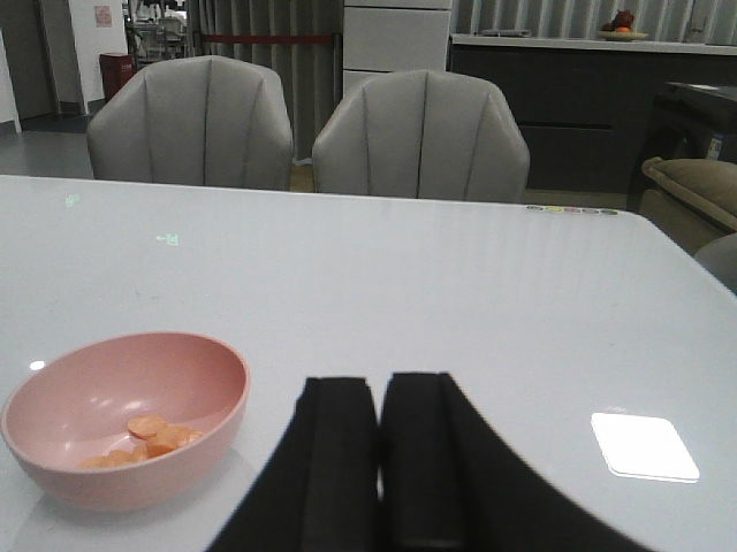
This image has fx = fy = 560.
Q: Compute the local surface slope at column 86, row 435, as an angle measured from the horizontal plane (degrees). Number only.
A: 31
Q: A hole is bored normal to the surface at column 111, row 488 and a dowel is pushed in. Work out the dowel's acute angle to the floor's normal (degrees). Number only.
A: 75
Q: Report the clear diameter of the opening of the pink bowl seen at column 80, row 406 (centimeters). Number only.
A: 13
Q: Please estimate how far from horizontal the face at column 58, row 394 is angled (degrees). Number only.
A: 61
